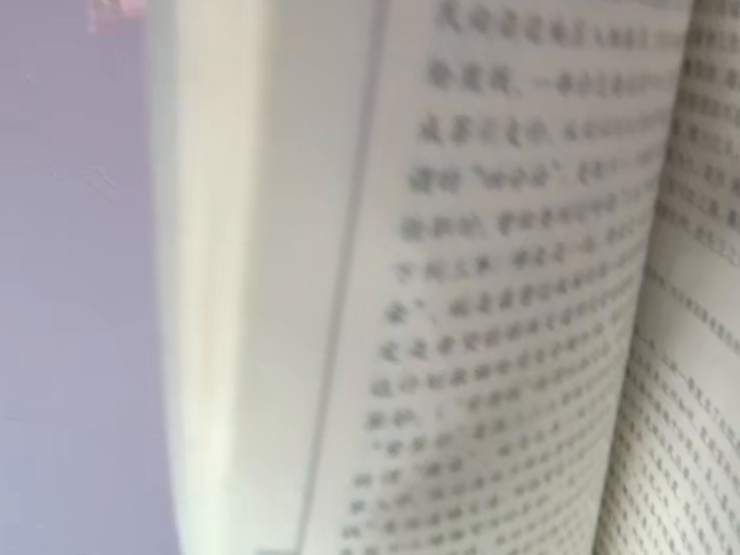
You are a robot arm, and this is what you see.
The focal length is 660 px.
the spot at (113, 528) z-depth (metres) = 0.60
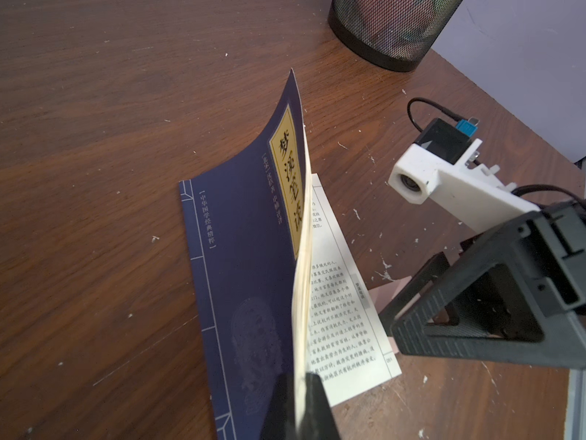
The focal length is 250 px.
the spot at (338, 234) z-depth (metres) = 0.23
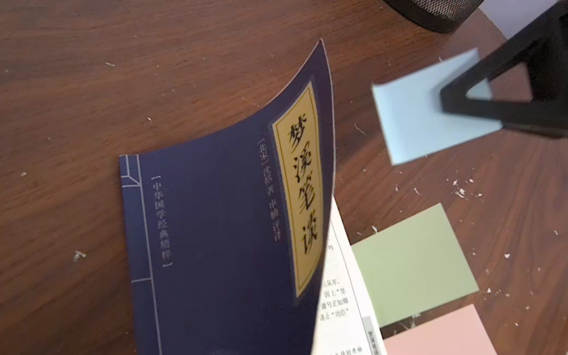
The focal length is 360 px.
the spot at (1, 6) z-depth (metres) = 0.22
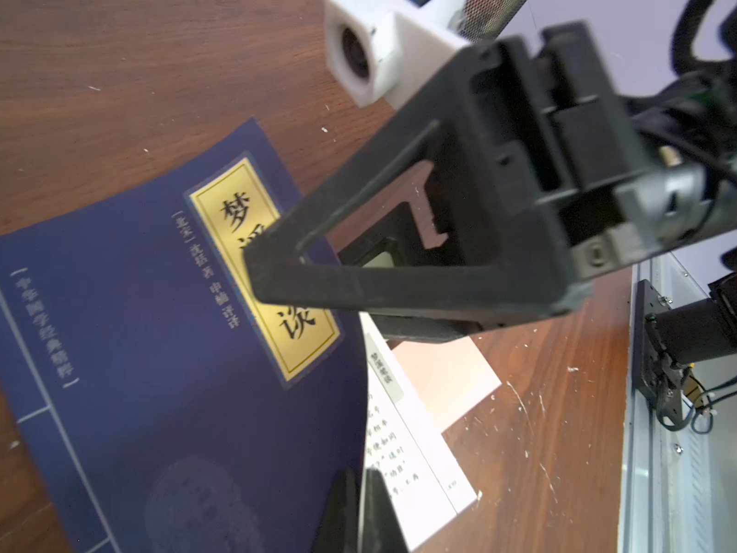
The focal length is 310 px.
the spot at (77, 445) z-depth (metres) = 0.11
